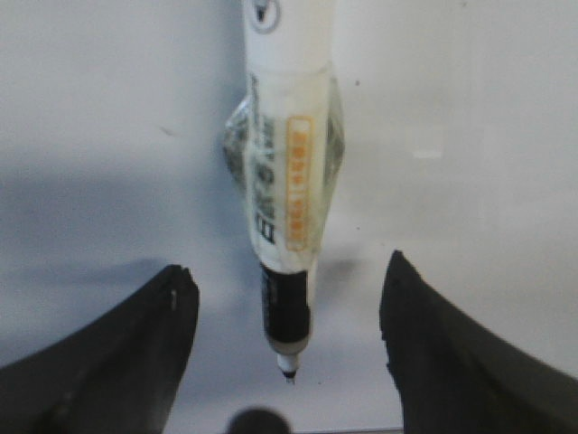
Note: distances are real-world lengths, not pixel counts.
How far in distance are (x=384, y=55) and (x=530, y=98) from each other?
4.0 centimetres

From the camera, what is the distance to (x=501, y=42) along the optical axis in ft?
0.34

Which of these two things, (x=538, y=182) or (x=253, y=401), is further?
(x=253, y=401)

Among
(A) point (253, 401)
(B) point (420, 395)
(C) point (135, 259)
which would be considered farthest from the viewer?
(A) point (253, 401)

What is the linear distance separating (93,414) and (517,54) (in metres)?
0.11

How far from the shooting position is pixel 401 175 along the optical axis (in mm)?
124

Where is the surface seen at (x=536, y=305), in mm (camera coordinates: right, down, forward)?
(92, 40, 167)

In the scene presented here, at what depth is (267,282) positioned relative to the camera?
109 mm

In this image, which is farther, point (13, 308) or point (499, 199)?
point (13, 308)

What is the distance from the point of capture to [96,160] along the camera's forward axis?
0.12 meters

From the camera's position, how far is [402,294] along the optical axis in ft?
0.33

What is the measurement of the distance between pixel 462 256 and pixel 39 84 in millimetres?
131

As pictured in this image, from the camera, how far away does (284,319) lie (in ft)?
0.38

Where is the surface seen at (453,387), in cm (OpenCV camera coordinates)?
(2.8, 3.2, 7.6)

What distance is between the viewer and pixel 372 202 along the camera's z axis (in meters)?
0.13

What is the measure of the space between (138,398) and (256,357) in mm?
95

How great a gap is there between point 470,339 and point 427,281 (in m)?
0.08

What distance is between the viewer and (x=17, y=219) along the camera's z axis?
0.415 ft

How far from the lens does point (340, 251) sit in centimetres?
14.3

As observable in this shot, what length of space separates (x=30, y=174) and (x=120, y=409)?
68 mm

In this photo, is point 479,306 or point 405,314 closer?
point 405,314

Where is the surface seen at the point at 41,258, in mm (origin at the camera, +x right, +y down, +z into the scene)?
(-76, 19, 137)

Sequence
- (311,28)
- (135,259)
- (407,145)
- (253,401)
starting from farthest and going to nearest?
(253,401)
(135,259)
(407,145)
(311,28)
